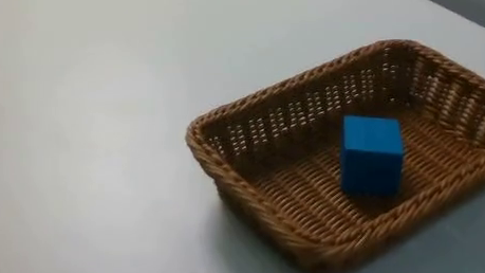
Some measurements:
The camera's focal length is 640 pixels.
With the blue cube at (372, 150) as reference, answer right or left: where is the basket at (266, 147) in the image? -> left
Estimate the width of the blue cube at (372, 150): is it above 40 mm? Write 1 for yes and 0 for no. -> 1
